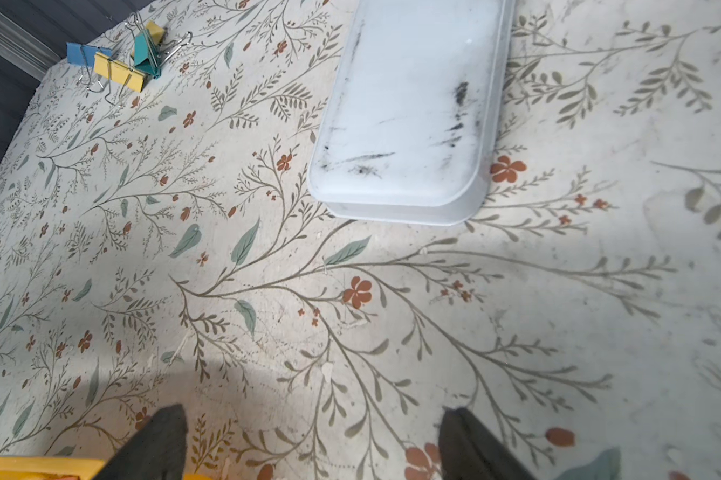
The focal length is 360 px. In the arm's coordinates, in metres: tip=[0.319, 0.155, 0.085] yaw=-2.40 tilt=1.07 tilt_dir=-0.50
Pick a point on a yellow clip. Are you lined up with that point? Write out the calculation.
Yellow clip: pixel (110, 68)
Going straight down, the gripper lands at: (409, 432)
Offset right in the image ≈ -0.280 m
Offset up in the image ≈ 0.328 m
Image right, in the arm's axes = (cos(yaw), sin(yaw)) = (cos(-2.40), sin(-2.40)) = (-0.737, -0.675)
Image up, in the arm's axes = (-sin(yaw), cos(yaw)) = (0.675, -0.737)
Move = offset right × image right + offset up × image up = -0.280 × (-0.737, -0.675) + 0.328 × (0.675, -0.737) = (0.428, -0.053) m
New position = tip + move = (0.319, 0.155) + (0.428, -0.053) = (0.747, 0.102) m
Length of the move = √(0.428² + (-0.053)²) = 0.431 m
Lined up (within 0.02 m)? 0.431 ≥ 0.02, so no
